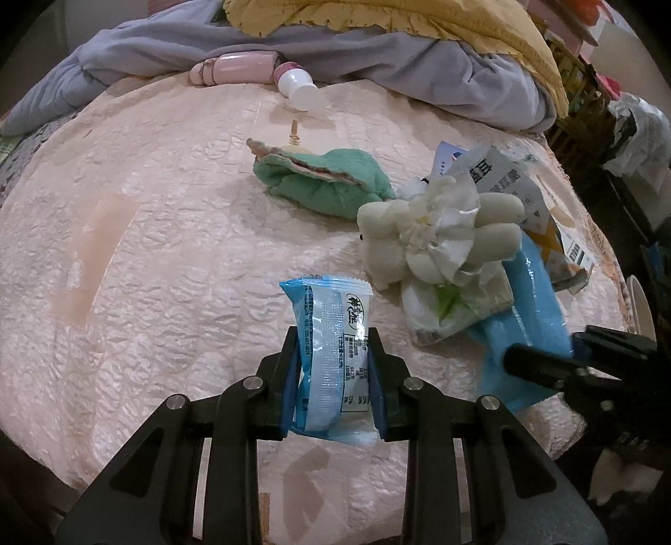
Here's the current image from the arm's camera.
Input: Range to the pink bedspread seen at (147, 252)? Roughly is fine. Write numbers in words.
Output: Seven inches.
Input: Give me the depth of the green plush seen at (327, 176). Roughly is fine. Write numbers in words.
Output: Seven inches.
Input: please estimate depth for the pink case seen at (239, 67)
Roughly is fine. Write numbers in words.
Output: Twelve inches.
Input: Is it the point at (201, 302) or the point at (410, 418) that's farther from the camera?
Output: The point at (201, 302).
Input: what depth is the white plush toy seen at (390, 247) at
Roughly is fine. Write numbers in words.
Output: Six inches.
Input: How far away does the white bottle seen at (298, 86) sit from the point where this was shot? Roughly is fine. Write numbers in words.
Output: Ten inches.
